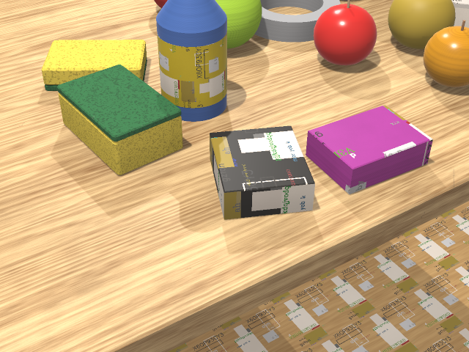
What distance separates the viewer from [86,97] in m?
0.59

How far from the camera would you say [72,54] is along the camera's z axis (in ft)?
2.23

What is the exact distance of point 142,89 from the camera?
596 mm

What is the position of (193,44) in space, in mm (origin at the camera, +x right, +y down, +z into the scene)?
(-36, -113, 582)

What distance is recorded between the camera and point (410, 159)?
0.56m

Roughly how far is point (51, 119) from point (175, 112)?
13.8 cm

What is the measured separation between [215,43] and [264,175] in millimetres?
141

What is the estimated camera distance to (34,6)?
83.0 centimetres

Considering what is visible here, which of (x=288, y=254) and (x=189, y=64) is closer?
(x=288, y=254)

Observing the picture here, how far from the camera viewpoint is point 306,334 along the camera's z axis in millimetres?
1616

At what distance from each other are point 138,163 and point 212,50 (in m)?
0.12

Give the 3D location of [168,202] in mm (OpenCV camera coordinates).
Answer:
(-52, 21, 540)

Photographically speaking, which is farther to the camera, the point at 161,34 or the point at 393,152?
the point at 161,34

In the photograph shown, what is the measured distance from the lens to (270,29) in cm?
75.6

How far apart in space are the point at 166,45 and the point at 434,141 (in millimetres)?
254

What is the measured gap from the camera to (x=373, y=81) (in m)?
0.69

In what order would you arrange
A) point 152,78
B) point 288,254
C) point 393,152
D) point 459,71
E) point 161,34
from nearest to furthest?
point 288,254, point 393,152, point 161,34, point 459,71, point 152,78
